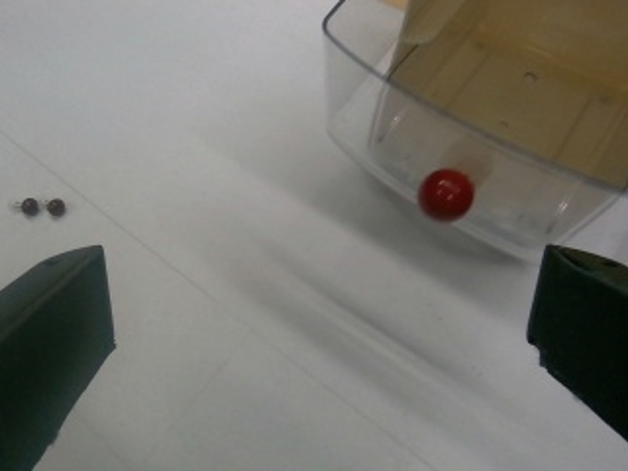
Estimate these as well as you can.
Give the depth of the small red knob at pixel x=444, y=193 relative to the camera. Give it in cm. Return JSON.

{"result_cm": 13.8}

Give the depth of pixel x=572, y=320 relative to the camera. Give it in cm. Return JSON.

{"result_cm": 8.4}

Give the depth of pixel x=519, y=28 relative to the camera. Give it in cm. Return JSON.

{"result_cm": 32.3}

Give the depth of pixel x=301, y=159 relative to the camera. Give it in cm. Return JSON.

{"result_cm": 30.0}

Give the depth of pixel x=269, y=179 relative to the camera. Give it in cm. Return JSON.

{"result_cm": 29.1}

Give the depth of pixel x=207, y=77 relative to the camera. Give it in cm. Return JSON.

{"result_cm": 33.3}

